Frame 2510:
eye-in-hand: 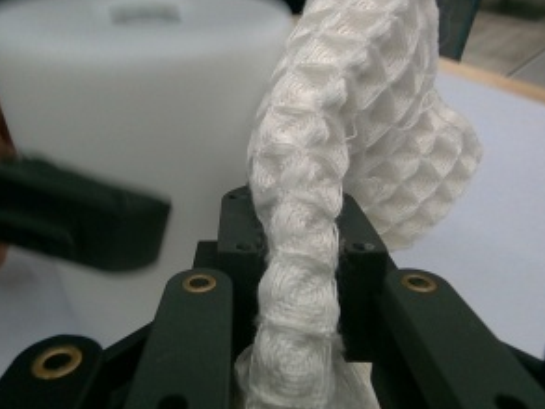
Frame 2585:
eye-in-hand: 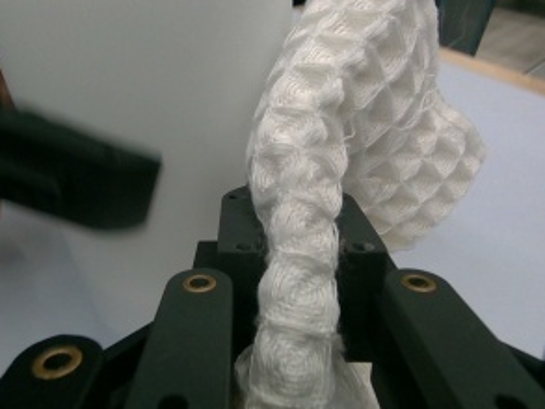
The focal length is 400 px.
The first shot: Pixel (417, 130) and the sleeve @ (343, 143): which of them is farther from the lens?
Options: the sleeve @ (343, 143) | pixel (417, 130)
pixel (417, 130)
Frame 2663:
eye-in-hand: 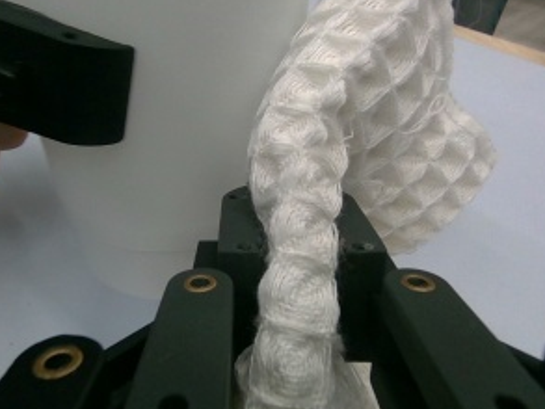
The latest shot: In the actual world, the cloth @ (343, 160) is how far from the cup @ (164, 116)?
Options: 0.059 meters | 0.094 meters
0.059 meters
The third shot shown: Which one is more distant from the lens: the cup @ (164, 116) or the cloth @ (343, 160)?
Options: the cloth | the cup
the cup
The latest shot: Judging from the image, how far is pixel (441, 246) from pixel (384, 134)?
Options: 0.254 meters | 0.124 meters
0.124 meters
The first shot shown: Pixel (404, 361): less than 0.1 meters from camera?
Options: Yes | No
Yes
